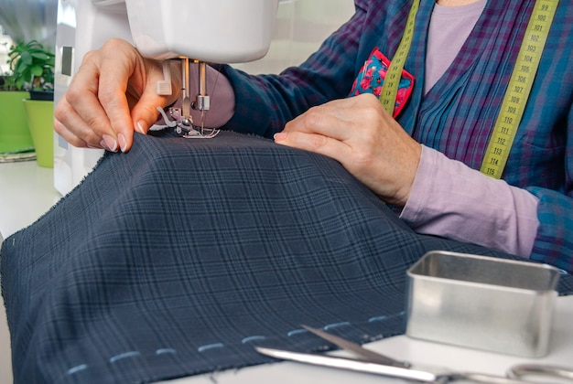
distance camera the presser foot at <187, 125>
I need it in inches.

34.1 in

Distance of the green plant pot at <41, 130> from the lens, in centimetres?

140.3 cm

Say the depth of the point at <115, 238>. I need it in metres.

0.684 m

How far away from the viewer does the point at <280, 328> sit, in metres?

0.651 m

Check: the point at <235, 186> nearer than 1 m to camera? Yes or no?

yes

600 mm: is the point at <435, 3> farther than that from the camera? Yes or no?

yes

